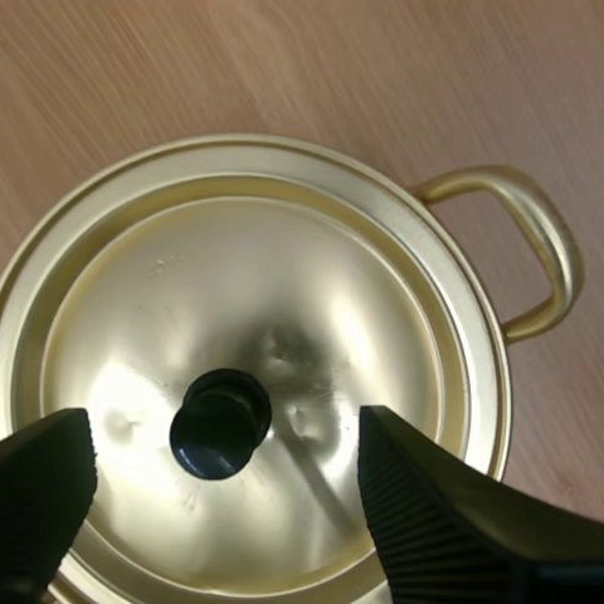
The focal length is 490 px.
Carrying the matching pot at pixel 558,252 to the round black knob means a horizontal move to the left in the frame.
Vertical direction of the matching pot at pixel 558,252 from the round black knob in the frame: up
